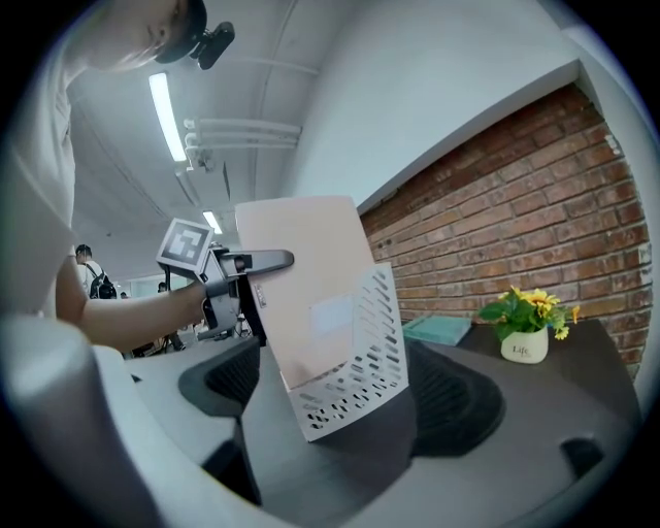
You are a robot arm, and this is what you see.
**Say the depth of the spot at pixel x=320, y=127.**
Close to 1109 mm.

**What distance is the spot at pixel x=289, y=373 from the camera at?**
Roughly 214 mm from the viewpoint.

**Is the spot at pixel x=206, y=177 in front of the spot at pixel x=341, y=225, as seen from the camera?**
no

**Give me the range from the camera to the spot at pixel x=473, y=233.**
Close to 452 mm.

**Does the camera see the spot at pixel x=356, y=352 from a shorter distance than the spot at pixel x=224, y=184?**
yes

**Please estimate how far the spot at pixel x=320, y=127 lies from the spot at pixel x=206, y=177.**
The distance is about 1832 mm.

